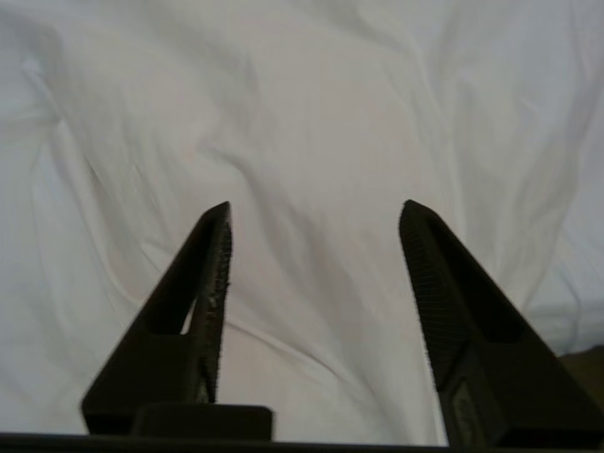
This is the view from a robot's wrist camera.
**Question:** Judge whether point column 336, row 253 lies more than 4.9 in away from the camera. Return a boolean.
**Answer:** True

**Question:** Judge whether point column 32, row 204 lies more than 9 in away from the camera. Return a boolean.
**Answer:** True

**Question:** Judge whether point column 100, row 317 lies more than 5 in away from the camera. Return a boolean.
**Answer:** True

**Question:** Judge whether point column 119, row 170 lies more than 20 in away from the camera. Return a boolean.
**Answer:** False

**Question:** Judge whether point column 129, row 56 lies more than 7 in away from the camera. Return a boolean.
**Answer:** True

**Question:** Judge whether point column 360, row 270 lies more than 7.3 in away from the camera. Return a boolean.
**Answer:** True

